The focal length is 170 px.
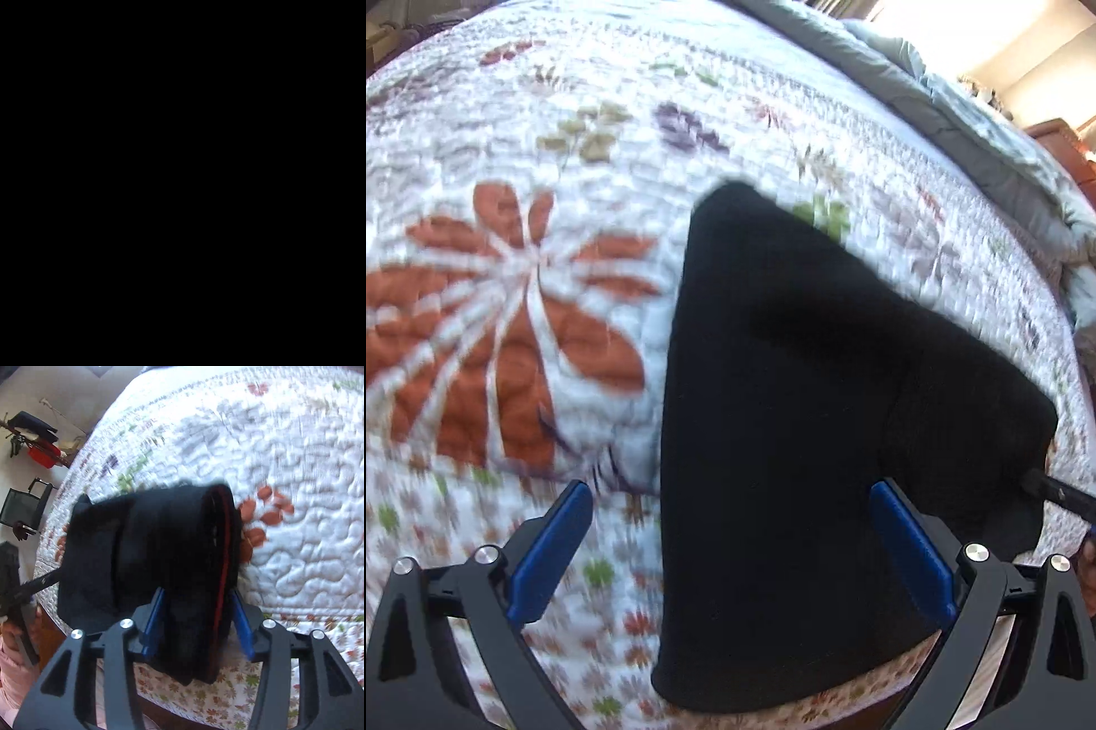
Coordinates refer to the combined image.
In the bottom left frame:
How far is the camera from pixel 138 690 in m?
0.18

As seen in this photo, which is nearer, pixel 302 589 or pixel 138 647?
pixel 138 647

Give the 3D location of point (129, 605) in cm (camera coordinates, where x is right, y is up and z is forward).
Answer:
(-5.2, -5.5, 15.4)

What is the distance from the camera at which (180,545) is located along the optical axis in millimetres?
127

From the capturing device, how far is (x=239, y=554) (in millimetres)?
156

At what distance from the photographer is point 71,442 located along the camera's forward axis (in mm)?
1735

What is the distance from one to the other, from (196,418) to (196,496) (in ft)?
0.80

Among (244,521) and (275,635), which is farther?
(244,521)

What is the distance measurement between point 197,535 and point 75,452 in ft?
8.31

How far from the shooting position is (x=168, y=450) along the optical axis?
26.0 cm

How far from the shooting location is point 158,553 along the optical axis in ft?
0.44

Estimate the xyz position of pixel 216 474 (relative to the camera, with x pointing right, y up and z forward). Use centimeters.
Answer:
(4.1, 9.0, 19.4)

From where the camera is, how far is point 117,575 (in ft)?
0.52

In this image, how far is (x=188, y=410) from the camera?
0.29m

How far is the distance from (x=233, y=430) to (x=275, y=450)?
0.08 meters

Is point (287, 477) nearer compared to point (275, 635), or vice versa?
point (275, 635)

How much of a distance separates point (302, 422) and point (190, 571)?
245 mm
